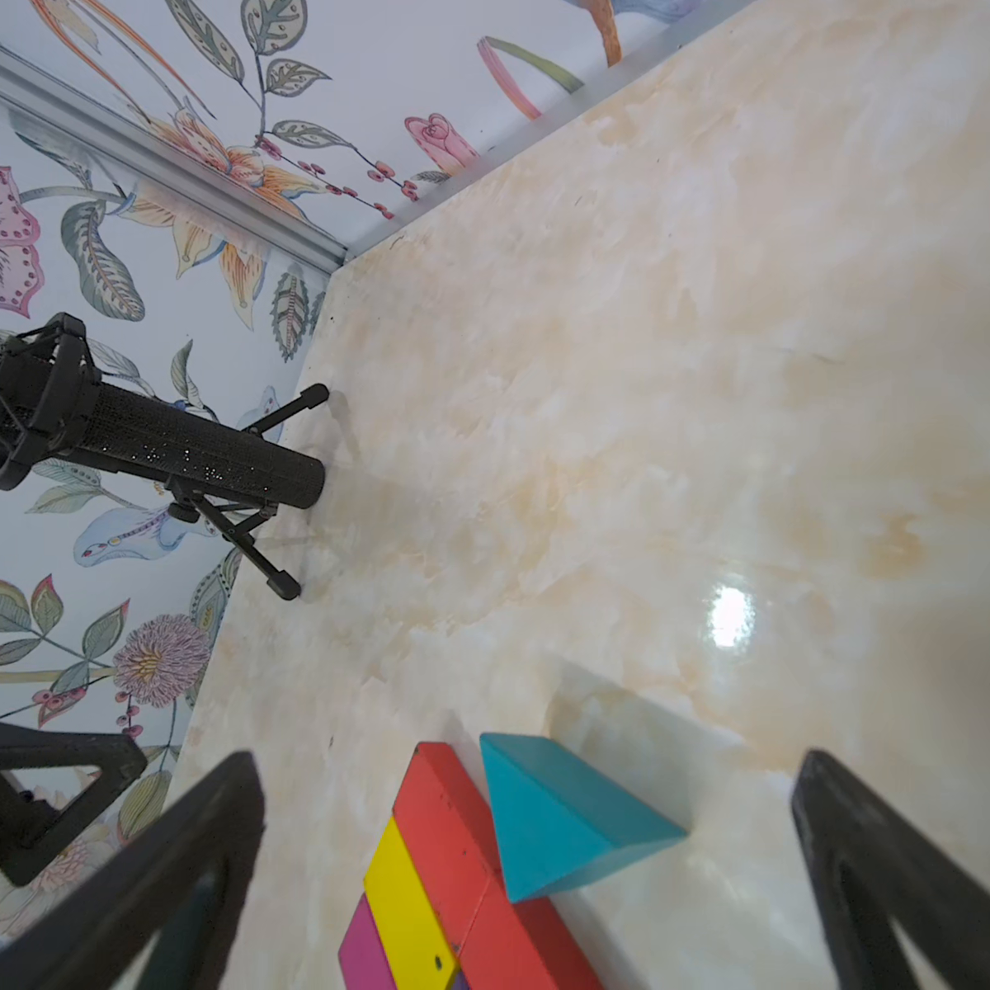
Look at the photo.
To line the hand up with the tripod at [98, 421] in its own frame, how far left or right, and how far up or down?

Left 0.249 metres; down 0.029 metres.

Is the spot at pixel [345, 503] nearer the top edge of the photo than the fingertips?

Yes.

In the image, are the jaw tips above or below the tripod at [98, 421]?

Below.

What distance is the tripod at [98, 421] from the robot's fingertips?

0.343 metres.

